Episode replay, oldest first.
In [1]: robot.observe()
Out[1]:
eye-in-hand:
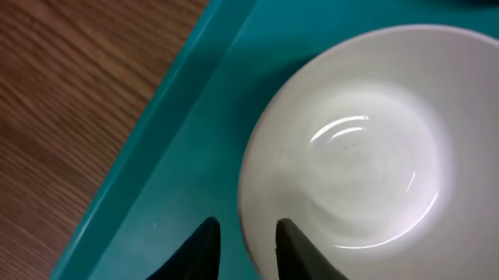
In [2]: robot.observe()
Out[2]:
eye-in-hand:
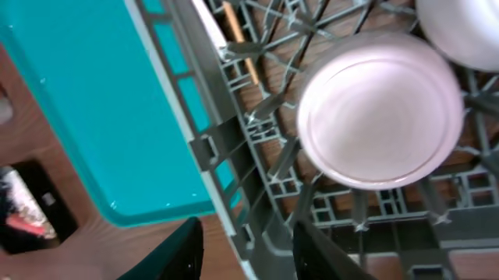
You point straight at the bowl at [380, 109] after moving 3.3 in right and 0.9 in up.
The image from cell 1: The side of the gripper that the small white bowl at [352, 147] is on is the right.
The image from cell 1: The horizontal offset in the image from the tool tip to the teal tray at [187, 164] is 1.3 in left.
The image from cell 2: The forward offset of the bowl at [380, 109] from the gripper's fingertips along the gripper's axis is 3.2 in.
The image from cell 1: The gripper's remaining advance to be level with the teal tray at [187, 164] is 2.0 in.
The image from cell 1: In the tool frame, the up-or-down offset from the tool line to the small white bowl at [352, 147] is 0.7 in up.
